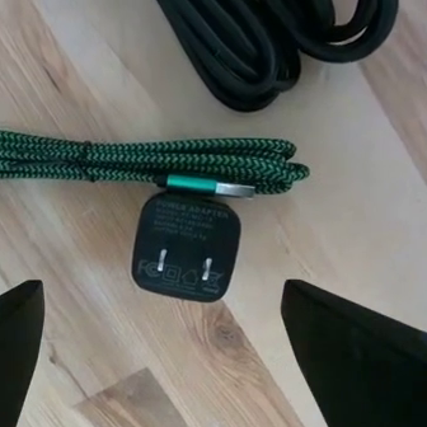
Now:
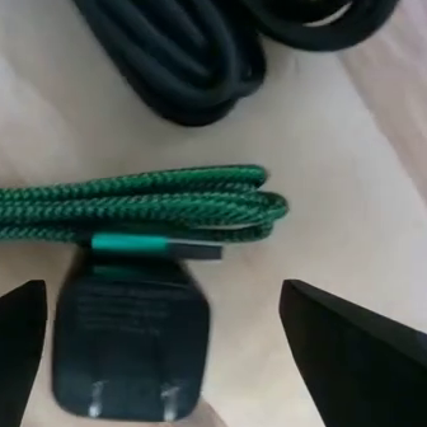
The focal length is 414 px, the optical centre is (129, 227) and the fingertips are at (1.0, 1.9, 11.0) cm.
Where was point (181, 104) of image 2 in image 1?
[233, 93]
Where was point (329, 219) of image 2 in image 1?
[344, 190]
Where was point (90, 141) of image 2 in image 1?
[170, 118]
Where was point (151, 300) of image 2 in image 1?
[202, 215]
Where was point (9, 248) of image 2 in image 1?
[107, 191]
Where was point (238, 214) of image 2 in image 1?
[268, 169]
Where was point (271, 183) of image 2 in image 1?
[298, 157]
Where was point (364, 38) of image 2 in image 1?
[368, 54]
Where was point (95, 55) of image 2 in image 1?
[180, 57]
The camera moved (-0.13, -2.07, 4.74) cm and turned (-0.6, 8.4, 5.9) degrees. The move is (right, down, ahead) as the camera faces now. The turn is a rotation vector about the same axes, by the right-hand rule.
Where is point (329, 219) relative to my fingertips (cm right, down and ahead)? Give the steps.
Match in image 1: (344, 190)
Lens distortion: small
With the camera's turn undone = (344, 190) rotated by (0.6, -8.4, -5.9) degrees = (267, 170)
Parallax in x = 267 − 329 = -62 px
Pixels from centre = 267 − 129 = 138 px
Depth = (focal length × move right − pixels from centre × move ahead) / parallax = (414 × (-0.13) − 138 × 4.74) / (-62) = (-53.82 − 654.12) / (-62) = -707.94 / (-62) = 11.4 cm
Right of the camera = (x − centre x) × depth / focal length = (329 − 129) × 11.4 / 414 = 5.5 cm
Down from the camera = (y − centre y) × depth / focal length = (219 − 227) × 11.4 / 414 = -0.2 cm
Offset = (right, down, depth) − fingertips = (5.5, -0.2, 11.4) − (1.0, 1.9, 11.0) = (4.5, -2.1, 0.4) cm
Between the fingers? no
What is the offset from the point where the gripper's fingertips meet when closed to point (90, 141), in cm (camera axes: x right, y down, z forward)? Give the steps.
Match in image 1: (170, 118)
Lens distortion: small
With the camera's turn undone = (170, 118) rotated by (0.6, -8.4, -5.9) degrees = (98, 113)
Parallax in y = 113 − 141 = -28 px
Pixels from centre = 113 − 227 = -114 px
Depth = (focal length × move down − pixels from centre × move ahead) / parallax = (414 × (-2.07) − (-114) × 4.74) / (-28) = (-856.98 − (-540.36)) / (-28) = -316.62 / (-28) = 11.3 cm
Right of the camera = (x − centre x) × depth / focal length = (90 − 129) × 11.3 / 414 = -1.1 cm
Down from the camera = (y − centre y) × depth / focal length = (141 − 227) × 11.3 / 414 = -2.3 cm
Offset = (right, down, depth) − fingertips = (-1.1, -2.3, 11.3) − (1.0, 1.9, 11.0) = (-2.1, -4.2, 0.3) cm
Between the fingers? no
